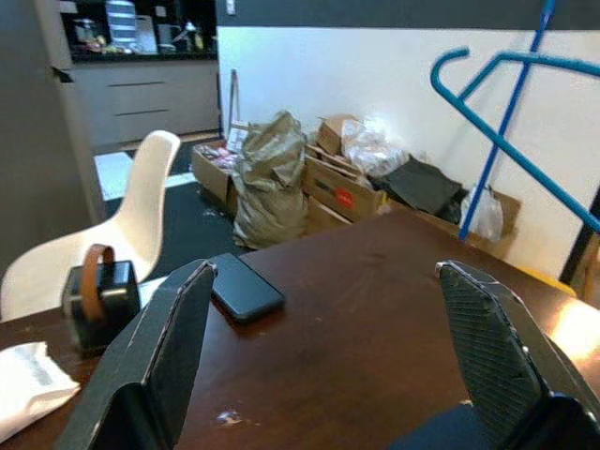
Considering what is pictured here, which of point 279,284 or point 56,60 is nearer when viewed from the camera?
point 279,284

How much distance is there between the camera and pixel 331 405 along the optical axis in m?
0.359

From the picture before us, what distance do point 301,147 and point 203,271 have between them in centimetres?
149.4

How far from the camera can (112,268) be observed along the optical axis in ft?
1.336

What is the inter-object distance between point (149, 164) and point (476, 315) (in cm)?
104.8

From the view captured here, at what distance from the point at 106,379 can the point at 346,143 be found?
1.421 meters

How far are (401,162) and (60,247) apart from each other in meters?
1.137

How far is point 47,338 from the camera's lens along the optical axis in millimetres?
401

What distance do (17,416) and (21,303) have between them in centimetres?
77.0

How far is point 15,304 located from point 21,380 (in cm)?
75.9

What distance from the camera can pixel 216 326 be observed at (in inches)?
17.11

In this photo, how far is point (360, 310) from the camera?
478 mm

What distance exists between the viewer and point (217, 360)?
389mm

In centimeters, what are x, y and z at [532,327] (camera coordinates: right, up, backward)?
(4.7, -2.1, -7.7)

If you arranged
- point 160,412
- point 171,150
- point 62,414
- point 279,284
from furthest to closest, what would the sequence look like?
point 171,150 → point 279,284 → point 62,414 → point 160,412

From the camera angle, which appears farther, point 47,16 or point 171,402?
point 47,16

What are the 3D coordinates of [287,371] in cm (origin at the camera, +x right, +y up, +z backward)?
(-1.6, -15.2, -38.9)

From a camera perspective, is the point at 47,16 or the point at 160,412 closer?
the point at 160,412

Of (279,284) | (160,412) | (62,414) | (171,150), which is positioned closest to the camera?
(160,412)

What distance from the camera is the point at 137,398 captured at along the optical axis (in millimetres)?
67

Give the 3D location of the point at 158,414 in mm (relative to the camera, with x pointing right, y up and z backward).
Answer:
(-27, -36, -71)

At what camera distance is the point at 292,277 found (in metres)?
0.528

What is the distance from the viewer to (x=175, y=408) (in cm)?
7.8
